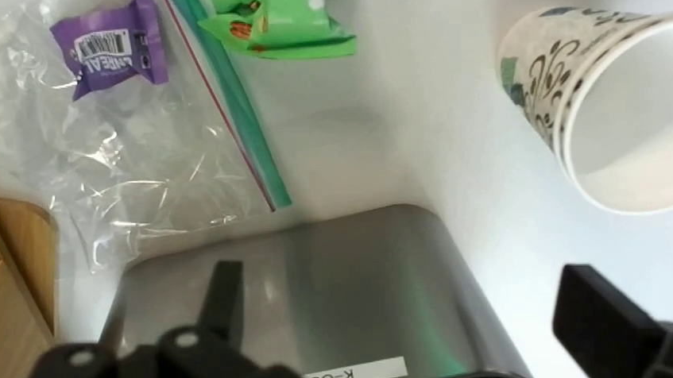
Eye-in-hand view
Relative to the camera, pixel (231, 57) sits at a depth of 347 mm.
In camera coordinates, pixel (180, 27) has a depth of 331 mm.
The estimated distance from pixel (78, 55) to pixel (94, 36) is 16 mm.
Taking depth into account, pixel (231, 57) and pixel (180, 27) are 34 mm apart.
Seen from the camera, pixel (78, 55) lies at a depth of 322 mm.
